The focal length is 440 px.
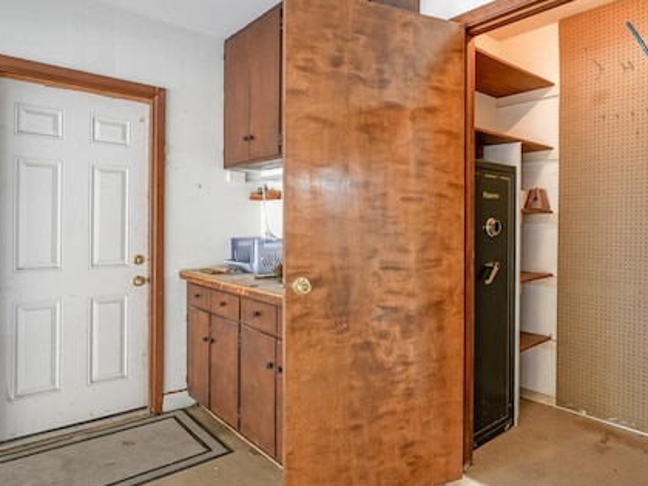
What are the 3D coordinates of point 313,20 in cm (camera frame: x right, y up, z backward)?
(-3, 85, -168)

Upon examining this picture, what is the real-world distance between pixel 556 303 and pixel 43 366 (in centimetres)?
312

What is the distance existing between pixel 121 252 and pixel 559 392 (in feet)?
9.65

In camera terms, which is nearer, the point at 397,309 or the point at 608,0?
the point at 397,309

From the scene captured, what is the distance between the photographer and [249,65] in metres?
2.91

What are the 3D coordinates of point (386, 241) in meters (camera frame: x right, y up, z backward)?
(0.26, 0.01, -1.81)

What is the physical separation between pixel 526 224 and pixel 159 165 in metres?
2.49

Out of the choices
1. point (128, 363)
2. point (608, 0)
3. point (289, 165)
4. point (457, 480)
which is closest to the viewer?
point (289, 165)

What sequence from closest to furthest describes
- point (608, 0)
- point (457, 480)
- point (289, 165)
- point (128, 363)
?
point (289, 165), point (457, 480), point (608, 0), point (128, 363)

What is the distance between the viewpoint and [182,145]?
10.2ft

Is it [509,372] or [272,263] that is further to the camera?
[272,263]

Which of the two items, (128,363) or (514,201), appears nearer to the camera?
(514,201)

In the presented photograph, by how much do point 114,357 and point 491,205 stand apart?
2.47m

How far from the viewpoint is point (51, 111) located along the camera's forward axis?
274 centimetres

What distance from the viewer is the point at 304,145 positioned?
5.54 feet

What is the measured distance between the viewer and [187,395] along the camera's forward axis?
10.4 ft

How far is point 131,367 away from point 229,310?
911mm

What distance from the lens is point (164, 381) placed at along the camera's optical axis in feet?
10.1

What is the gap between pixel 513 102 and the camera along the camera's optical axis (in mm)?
2956

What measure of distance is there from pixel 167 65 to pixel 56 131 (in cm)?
78

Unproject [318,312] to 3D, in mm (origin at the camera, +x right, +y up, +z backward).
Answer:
(-12, -266, -1734)

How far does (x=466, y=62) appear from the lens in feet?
6.41

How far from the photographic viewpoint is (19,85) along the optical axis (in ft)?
8.71
